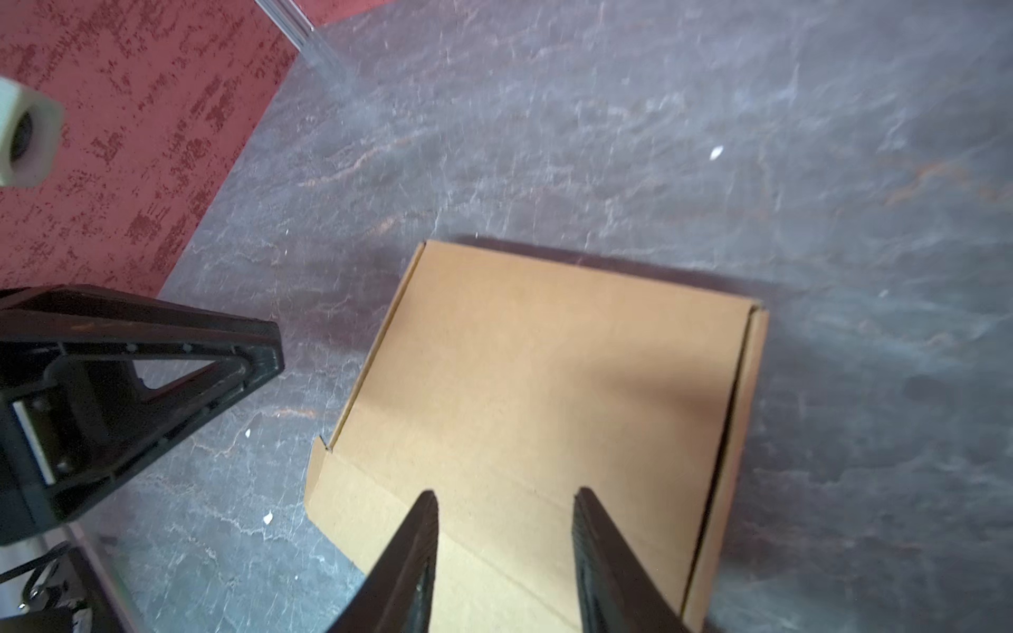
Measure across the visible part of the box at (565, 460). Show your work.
Real size: about 20.7 cm
Opposite edges: (340, 417), (733, 492)
Apparent size = sqrt((733 - 340)^2 + (492 - 417)^2) = 400 px
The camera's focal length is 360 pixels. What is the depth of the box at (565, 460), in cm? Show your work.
Distance from the camera = focal length * real size / apparent size = 360 * 20.7 / 400 = 18.6 cm
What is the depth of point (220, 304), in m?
0.421
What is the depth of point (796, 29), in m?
0.232
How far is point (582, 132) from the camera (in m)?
0.278
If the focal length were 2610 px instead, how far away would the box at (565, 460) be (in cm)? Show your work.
Distance from the camera = focal length * real size / apparent size = 2610 * 20.7 / 400 = 135.1 cm
